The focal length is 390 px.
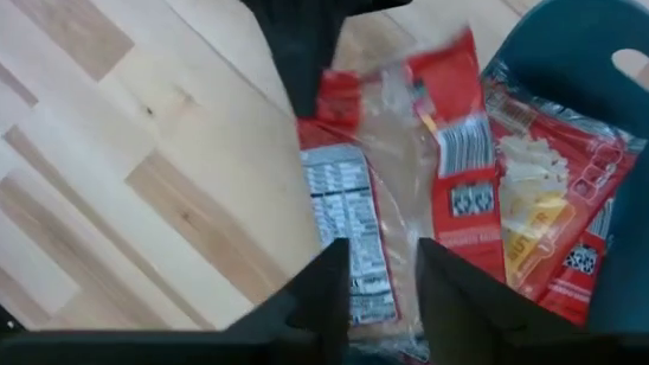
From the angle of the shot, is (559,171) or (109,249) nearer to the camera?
(559,171)

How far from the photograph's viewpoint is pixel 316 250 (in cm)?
31.0

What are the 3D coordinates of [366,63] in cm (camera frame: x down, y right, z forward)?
(-10.1, 3.6, 32.5)

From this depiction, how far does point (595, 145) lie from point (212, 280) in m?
0.289

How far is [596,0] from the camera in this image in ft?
0.659

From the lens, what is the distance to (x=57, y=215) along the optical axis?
0.321 meters

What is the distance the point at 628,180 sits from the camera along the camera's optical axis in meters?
0.280

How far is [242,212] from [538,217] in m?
0.216

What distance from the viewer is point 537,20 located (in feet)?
0.719

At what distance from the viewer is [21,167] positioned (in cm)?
32.7

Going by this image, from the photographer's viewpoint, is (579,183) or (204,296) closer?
(579,183)

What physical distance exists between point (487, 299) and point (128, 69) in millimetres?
351

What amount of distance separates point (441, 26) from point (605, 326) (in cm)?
27.2

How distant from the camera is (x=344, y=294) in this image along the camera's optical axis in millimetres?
80

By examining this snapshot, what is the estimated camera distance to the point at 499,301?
0.217ft

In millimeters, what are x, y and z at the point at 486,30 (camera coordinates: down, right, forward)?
(-130, 139, 322)

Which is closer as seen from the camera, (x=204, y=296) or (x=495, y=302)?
(x=495, y=302)
